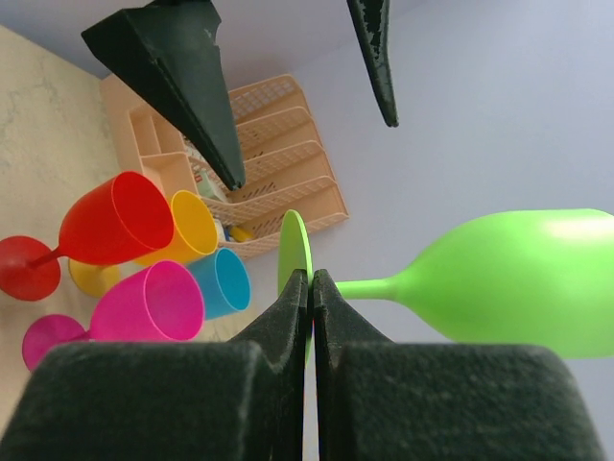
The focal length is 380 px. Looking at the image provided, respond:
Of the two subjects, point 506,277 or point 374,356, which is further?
point 506,277

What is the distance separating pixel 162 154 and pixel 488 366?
2.190ft

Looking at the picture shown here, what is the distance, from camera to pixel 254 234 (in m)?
0.883

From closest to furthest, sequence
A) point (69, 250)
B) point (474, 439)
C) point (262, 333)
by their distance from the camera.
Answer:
1. point (474, 439)
2. point (262, 333)
3. point (69, 250)

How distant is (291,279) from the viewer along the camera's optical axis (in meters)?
0.129

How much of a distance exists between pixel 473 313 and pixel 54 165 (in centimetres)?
54.2

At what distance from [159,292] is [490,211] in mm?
633

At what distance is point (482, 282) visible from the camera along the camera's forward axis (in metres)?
0.169

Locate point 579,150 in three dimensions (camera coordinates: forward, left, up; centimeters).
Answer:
(70.6, -50.6, 16.2)

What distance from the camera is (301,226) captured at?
6.37 inches

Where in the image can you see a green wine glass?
(517, 279)

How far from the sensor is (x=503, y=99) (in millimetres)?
752

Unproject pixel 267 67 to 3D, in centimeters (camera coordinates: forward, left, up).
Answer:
(84.2, 10.4, 37.7)

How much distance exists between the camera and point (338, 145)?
0.844 metres

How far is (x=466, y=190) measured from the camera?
76.3cm

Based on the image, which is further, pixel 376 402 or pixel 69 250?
pixel 69 250

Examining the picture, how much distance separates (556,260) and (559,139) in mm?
689

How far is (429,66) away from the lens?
0.797 m
